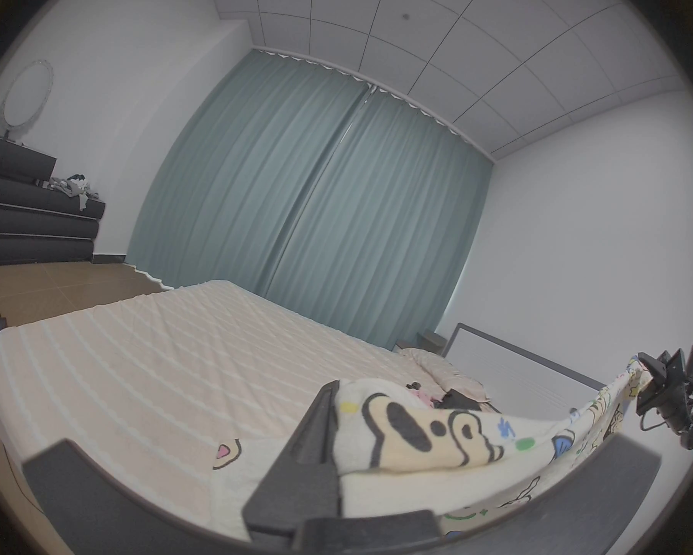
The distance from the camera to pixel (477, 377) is 1.21 meters.
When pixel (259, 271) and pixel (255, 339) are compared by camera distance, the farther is pixel (259, 271).
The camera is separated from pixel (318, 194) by 1.66 meters.
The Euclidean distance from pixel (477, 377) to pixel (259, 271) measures 1.92 meters.
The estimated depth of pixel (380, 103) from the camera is 1.71 meters.
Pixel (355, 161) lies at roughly 1.70 meters from the camera.
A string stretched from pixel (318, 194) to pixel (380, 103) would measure 1.29 meters.
